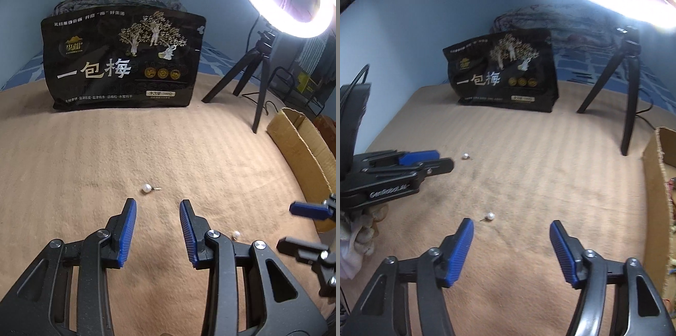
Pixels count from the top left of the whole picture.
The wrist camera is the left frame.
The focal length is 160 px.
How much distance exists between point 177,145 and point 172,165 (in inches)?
1.35

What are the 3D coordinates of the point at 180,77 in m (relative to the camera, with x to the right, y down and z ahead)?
(0.021, -0.141, 0.222)

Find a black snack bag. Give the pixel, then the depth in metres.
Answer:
(122, 62), 0.186 metres

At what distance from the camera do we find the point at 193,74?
223 millimetres

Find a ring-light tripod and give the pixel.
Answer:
(264, 82)

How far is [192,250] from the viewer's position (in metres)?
0.077

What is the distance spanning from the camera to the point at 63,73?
0.526 feet

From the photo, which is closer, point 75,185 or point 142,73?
point 75,185

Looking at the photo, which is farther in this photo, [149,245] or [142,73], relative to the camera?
[142,73]

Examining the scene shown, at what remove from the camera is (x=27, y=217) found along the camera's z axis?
0.370 ft

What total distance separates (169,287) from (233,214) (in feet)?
0.352

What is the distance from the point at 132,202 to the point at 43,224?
10.3 centimetres

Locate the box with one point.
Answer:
[308,160]

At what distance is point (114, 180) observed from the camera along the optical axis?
0.164 meters

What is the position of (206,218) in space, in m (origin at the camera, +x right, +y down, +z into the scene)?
(0.042, 0.054, 0.163)

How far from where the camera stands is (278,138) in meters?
0.264

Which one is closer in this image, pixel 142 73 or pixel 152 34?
pixel 152 34

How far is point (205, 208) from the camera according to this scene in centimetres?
16.9

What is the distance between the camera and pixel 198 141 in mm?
223

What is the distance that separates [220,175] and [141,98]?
0.163 m
